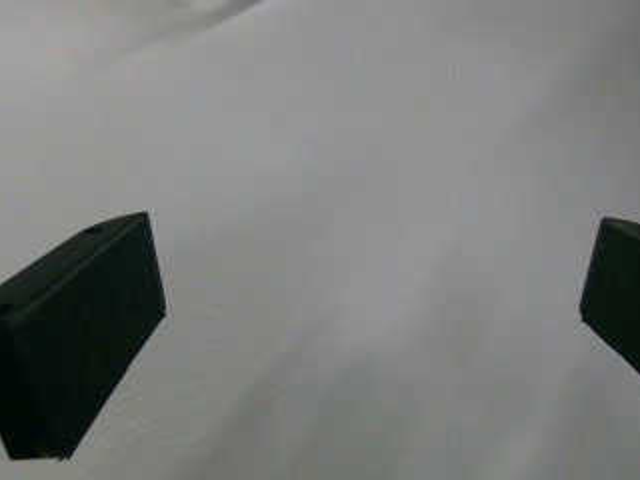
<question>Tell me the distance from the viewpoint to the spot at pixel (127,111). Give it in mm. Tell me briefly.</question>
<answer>Seen from the camera, the spot at pixel (127,111) lies at a depth of 216 millimeters.</answer>
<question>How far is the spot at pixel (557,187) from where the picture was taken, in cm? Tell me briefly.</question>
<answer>The spot at pixel (557,187) has a depth from the camera of 17.1 centimeters.</answer>
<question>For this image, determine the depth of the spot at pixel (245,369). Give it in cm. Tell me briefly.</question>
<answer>The range from the camera to the spot at pixel (245,369) is 13.9 centimeters.</answer>
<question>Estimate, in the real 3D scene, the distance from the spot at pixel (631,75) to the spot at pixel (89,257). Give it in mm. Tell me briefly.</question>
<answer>From the spot at pixel (631,75) to the spot at pixel (89,257) it is 251 millimeters.</answer>
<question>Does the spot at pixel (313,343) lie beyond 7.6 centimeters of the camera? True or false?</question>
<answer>True.</answer>
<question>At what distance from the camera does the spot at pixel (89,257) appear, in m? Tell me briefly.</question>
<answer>The spot at pixel (89,257) is at a depth of 0.073 meters.</answer>
